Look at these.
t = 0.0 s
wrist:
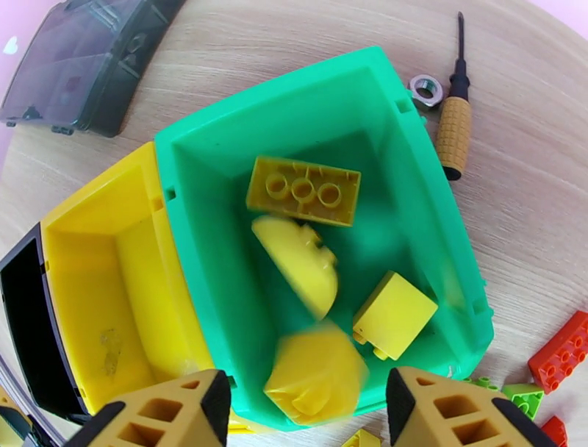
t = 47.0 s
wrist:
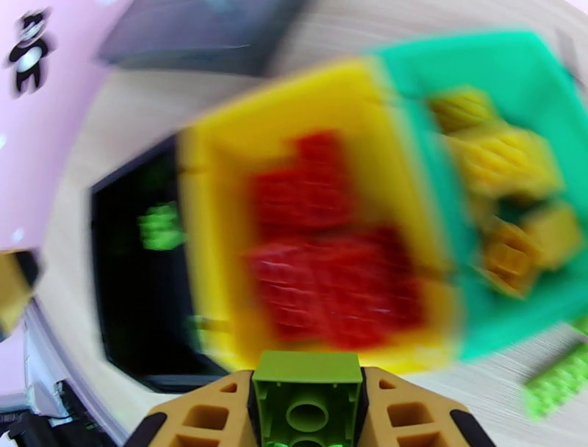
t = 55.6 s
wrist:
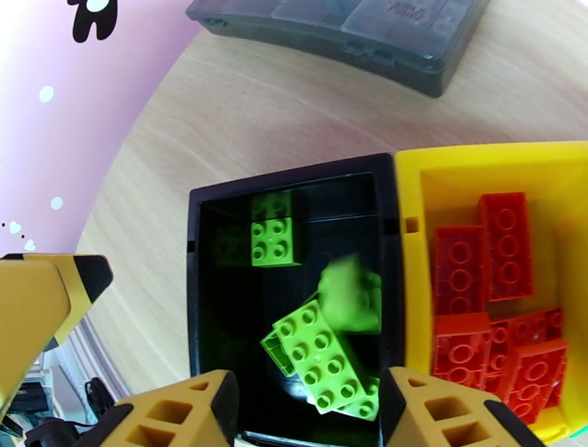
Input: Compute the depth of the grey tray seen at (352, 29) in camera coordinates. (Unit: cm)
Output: 17.8
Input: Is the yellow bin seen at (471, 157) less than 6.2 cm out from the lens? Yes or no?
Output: no
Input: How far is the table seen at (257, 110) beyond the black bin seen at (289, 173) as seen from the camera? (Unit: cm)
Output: 11.3
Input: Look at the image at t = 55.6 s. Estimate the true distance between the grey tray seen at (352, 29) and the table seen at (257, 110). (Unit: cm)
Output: 12.2
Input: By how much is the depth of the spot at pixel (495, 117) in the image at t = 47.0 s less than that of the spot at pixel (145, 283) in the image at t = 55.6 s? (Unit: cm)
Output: 12.4
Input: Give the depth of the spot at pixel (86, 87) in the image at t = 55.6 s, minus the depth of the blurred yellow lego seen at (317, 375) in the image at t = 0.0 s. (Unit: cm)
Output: 17.7
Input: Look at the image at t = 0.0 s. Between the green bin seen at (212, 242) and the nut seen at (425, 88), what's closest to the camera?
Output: green bin
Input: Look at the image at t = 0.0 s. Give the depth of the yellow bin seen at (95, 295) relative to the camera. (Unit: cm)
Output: 18.7
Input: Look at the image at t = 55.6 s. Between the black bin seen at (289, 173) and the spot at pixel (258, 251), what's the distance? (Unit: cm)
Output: 8.0
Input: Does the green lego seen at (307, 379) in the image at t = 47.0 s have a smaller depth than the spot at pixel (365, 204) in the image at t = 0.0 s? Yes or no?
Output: yes
